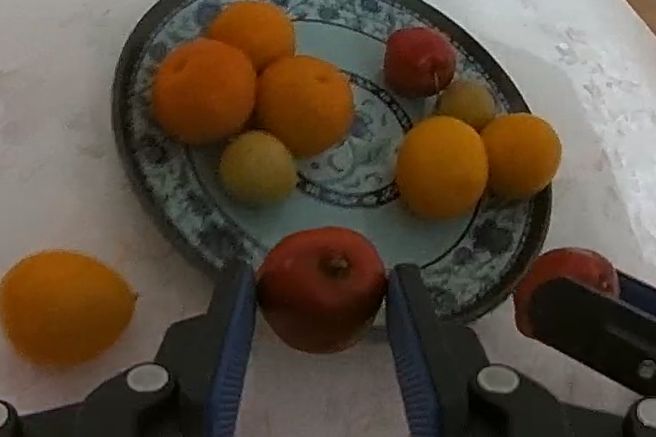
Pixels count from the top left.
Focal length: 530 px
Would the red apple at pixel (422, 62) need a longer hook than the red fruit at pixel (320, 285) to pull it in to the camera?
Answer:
yes
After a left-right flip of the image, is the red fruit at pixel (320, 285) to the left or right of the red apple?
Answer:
right
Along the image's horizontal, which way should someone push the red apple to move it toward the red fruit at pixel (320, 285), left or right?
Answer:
left
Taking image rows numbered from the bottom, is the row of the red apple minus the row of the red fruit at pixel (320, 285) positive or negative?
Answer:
positive
